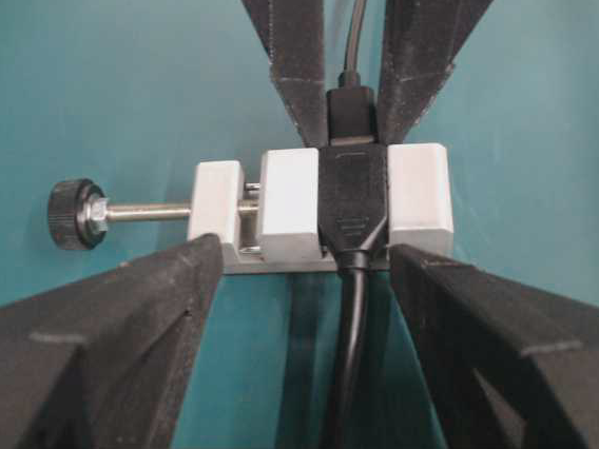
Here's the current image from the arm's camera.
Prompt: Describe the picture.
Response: A black cable connector sits between the white jaws of a small screw clamp on a teal surface, with dark gripper fingers reaching in from the top and bottom.

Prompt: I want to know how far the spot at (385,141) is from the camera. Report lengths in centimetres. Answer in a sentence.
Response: The camera is 17.0 centimetres from the spot at (385,141).

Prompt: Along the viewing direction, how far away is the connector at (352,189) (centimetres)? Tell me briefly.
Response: Close to 16.4 centimetres.

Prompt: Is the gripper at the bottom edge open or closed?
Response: Open, fingers apart

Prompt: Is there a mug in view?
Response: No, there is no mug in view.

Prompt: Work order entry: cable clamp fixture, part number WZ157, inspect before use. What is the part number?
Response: WZ157

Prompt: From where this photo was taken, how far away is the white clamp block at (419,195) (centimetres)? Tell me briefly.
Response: 16.1 centimetres or so.

